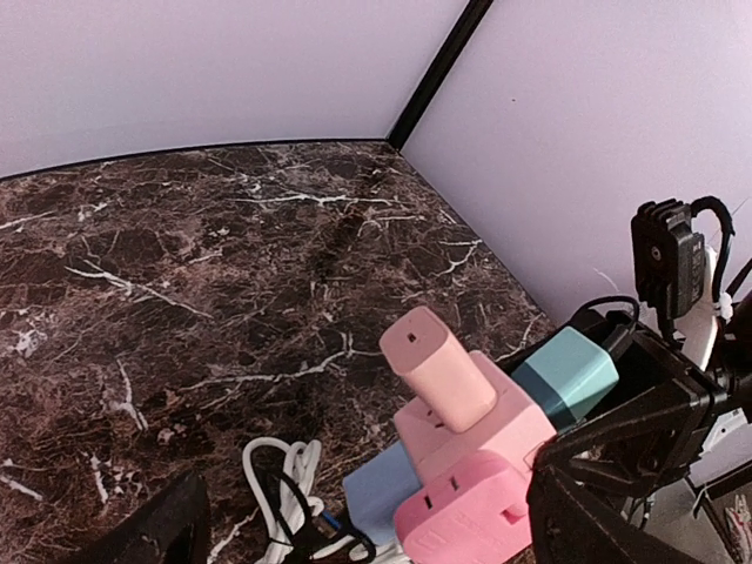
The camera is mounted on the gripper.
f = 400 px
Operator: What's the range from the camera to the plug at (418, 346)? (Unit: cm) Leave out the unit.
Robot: 15.8
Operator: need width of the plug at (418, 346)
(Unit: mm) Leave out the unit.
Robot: 25
